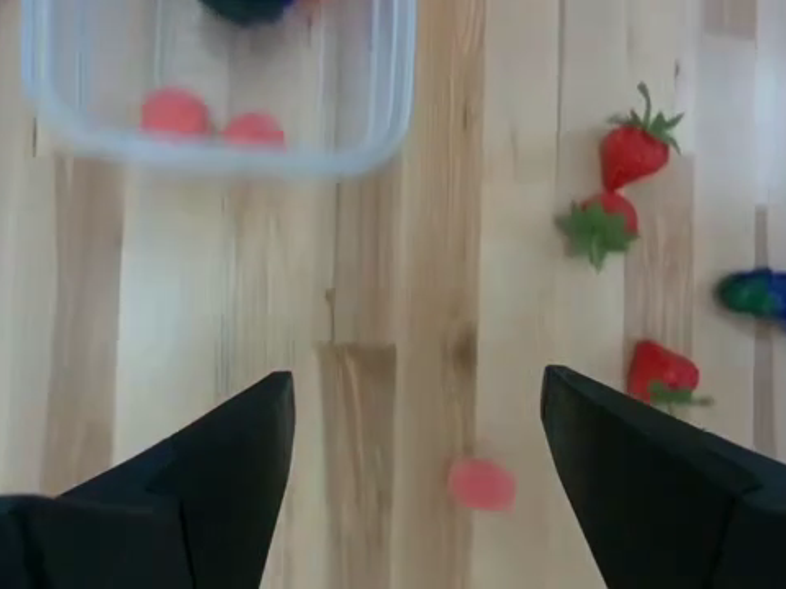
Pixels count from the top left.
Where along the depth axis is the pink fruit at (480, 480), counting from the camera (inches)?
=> 10.1 inches
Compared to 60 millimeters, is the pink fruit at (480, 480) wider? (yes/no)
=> No
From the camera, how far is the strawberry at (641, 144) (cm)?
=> 27.0 centimeters
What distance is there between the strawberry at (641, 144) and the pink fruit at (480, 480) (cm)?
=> 18.8 centimeters
